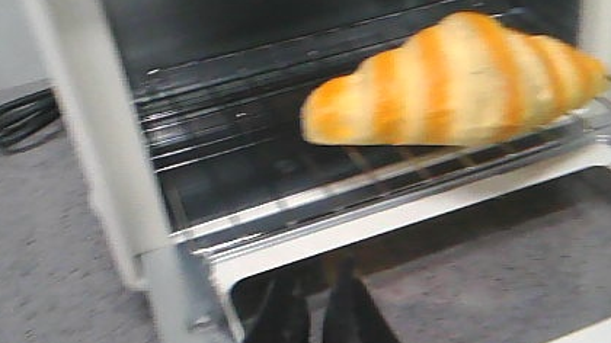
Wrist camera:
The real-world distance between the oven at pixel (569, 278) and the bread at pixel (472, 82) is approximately 12.0 cm.
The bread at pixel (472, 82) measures 6.5 cm across.
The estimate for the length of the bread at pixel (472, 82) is 13.4 cm.
